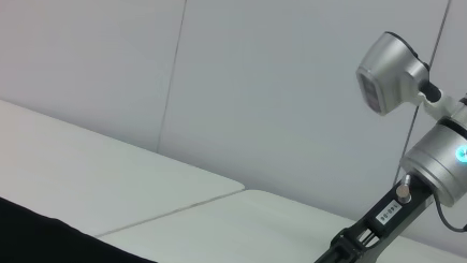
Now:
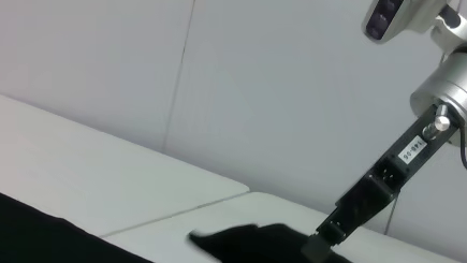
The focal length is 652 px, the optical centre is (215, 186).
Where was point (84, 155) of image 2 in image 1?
[79, 156]
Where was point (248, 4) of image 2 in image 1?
[240, 3]
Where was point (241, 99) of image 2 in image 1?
[234, 97]
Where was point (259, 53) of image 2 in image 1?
[251, 51]
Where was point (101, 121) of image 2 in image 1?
[96, 122]
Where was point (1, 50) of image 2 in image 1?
out of view
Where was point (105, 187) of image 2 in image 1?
[100, 187]
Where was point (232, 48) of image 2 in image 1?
[225, 47]
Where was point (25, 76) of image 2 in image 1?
[19, 79]
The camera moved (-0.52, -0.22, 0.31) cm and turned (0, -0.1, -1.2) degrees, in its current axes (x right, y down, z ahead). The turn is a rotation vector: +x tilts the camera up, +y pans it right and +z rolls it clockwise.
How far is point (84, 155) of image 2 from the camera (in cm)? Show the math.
In image 1: (79, 156)
Lens distortion: small
Without the rotation = (79, 156) rotated by (0, 0.1, 1.2) degrees = (81, 153)
Disparity in x = 81 - 84 = -3 px, too small to triangulate
Depth ≈ 87.5 cm
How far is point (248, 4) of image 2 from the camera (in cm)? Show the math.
In image 1: (240, 3)
Lens distortion: small
Without the rotation = (240, 3) rotated by (0, 0.1, 1.2) degrees = (245, 4)
Disparity in x = 245 - 248 = -3 px, too small to triangulate
Depth ≈ 90.7 cm
